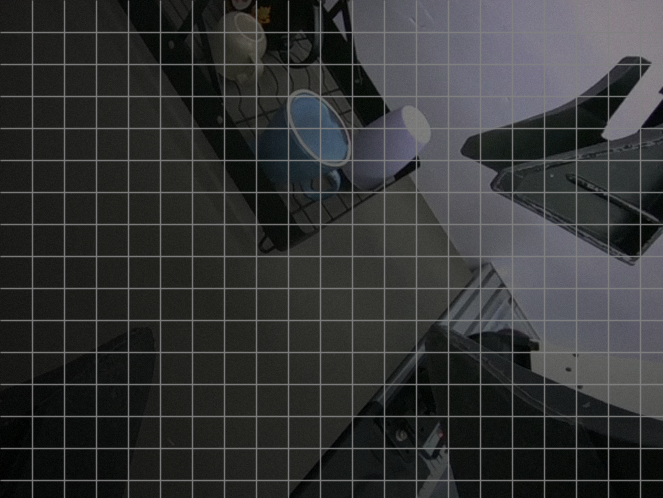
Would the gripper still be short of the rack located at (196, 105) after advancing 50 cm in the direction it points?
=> No.
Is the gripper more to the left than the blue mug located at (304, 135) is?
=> Yes.
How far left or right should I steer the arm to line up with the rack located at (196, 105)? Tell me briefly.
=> I'd say 10.4 cm left.
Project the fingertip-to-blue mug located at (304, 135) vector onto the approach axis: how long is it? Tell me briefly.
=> That'd be 35.9 cm.
